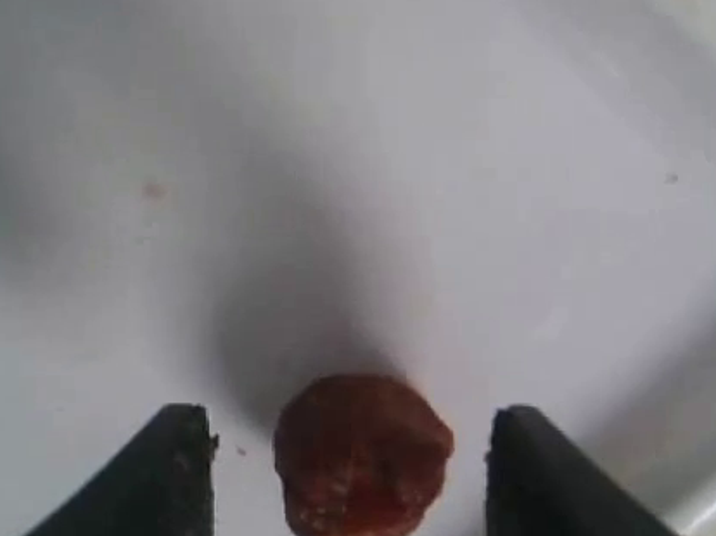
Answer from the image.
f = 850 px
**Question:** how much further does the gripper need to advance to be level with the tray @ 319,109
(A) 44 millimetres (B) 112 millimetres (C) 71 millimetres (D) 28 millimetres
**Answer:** D

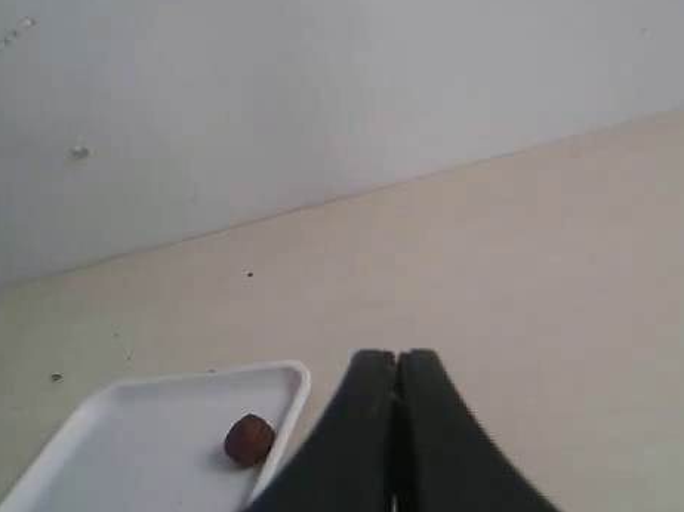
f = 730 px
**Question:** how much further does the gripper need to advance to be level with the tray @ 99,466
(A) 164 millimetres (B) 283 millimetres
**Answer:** B

